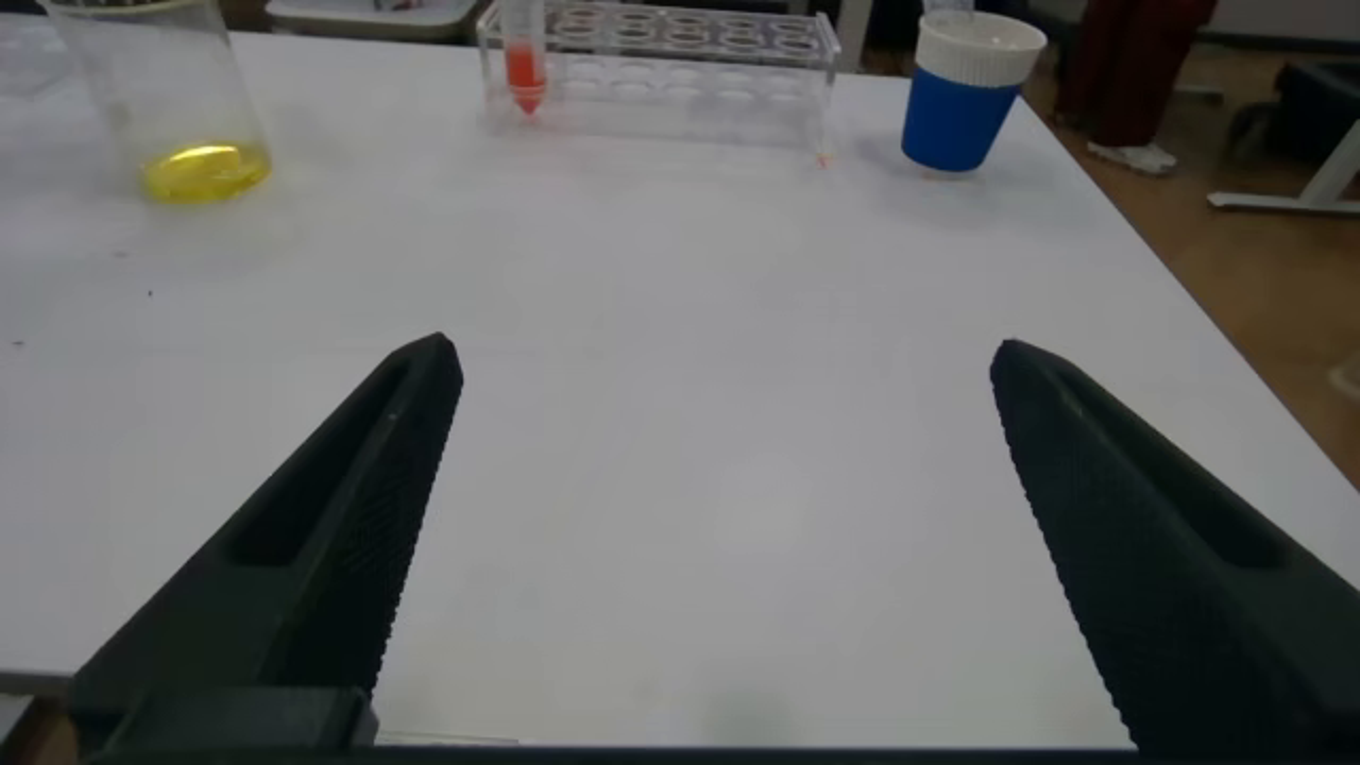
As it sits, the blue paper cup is 93 mm tall.
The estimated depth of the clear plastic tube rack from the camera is 480 mm.
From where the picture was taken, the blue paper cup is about 422 mm away.
